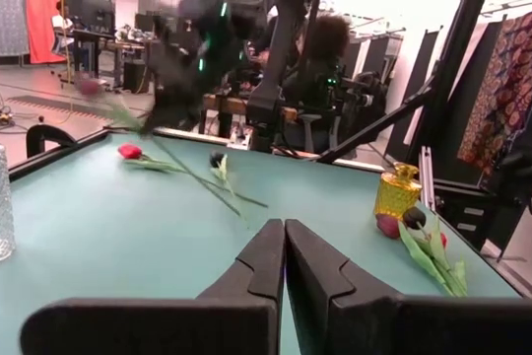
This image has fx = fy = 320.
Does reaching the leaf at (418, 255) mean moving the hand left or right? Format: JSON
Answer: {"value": "right"}
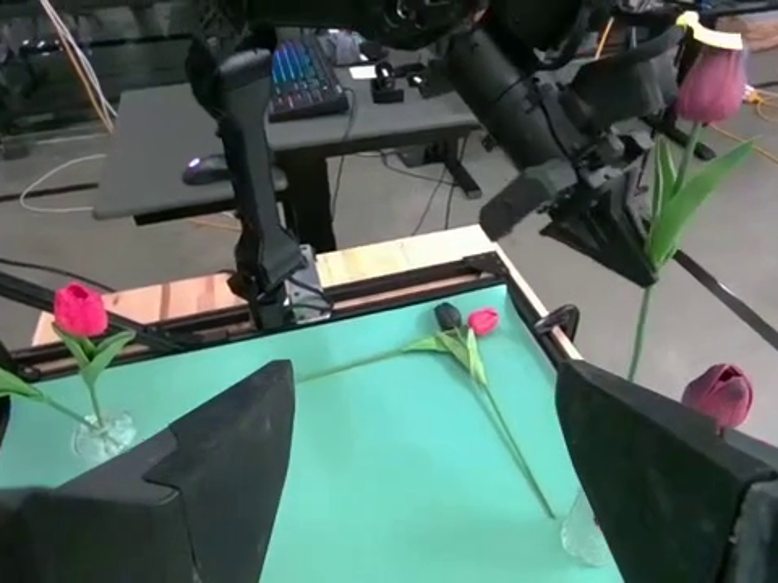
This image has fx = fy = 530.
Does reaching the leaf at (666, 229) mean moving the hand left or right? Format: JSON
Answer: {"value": "right"}
